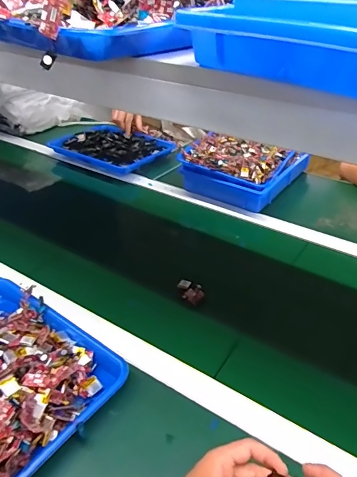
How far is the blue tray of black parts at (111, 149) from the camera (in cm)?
121.7
